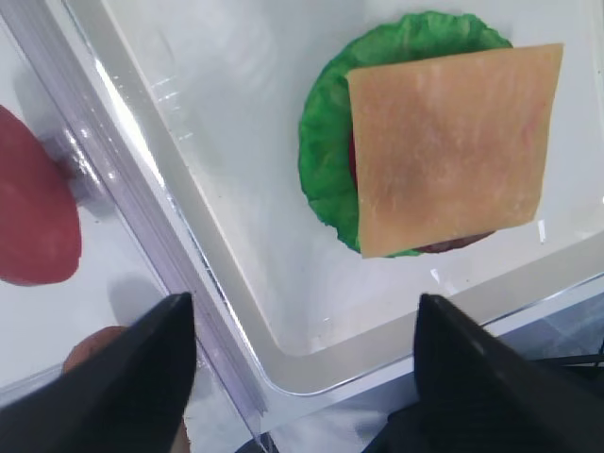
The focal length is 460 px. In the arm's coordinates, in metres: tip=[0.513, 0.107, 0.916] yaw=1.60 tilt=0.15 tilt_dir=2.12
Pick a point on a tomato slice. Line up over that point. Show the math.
Tomato slice: pixel (41, 235)
Going straight down, the gripper lands at: (269, 186)
Error right in the image: about -0.094 m
Error up in the image: about -0.002 m
Image right, in the arm's axes = (cos(yaw), sin(yaw)) = (cos(1.60), sin(1.60)) = (-0.029, 1.000)
Image up, in the arm's axes = (-sin(yaw), cos(yaw)) = (-1.000, -0.029)
Move = error right * image right + error up * image up = -0.094 * (-0.029, 1.000) + (-0.002) * (-1.000, -0.029) = (0.005, -0.094) m
Target = tip + move = (0.513, 0.107) + (0.005, -0.094) = (0.518, 0.013) m
Length of the move = sqrt(0.005^2 + (-0.094)^2) = 0.094 m
Already lined up (within 0.02 m)? 0.094 >= 0.02, so no
